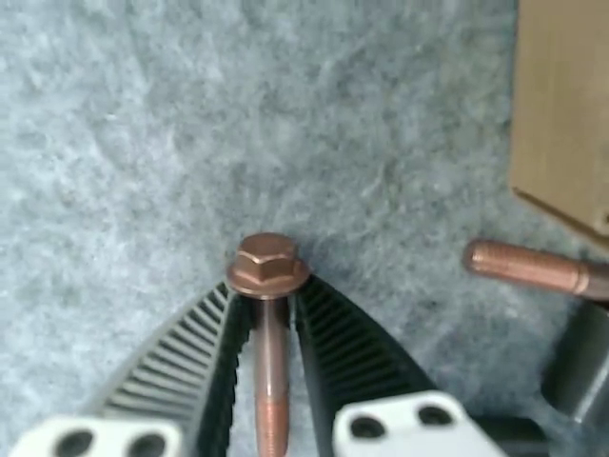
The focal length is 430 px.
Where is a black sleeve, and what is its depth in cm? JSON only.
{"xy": [580, 367], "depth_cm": 11.6}
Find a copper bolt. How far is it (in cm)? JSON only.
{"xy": [267, 268], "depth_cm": 10.4}
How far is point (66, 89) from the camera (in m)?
0.106
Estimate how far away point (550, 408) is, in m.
0.136
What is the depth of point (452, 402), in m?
0.075
